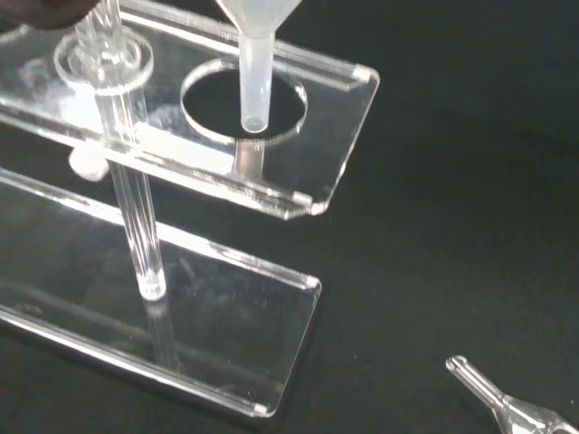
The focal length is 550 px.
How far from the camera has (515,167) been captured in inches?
17.97

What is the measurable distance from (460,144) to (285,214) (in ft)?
1.07

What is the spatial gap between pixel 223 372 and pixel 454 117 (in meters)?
0.30

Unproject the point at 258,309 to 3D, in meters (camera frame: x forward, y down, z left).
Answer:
(0.356, 0.059, 0.022)

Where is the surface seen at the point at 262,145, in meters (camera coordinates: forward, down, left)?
(0.191, -0.025, 0.010)

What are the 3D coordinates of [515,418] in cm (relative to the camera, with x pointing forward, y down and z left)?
(31.9, 11.5, -12.7)

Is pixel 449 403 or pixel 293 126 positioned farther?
pixel 449 403

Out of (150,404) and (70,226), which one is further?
(70,226)

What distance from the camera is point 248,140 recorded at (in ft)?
0.63

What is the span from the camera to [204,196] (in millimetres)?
408

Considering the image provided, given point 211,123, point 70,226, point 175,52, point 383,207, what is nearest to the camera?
point 211,123

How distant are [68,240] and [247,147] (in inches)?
9.07

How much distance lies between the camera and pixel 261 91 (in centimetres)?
18.5

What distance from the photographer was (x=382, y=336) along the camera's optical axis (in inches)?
13.96

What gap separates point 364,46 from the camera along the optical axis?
1.668 ft

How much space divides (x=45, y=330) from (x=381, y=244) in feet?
0.74

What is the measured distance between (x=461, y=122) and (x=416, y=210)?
11.2 centimetres

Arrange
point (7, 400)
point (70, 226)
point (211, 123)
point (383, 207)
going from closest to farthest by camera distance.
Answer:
point (211, 123) → point (7, 400) → point (70, 226) → point (383, 207)

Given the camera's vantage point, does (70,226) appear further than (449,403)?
Yes

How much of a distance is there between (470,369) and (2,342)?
0.28m

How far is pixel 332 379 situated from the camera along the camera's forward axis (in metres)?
0.34

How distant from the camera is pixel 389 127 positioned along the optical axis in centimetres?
47.1

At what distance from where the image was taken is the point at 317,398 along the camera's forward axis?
1.074 ft
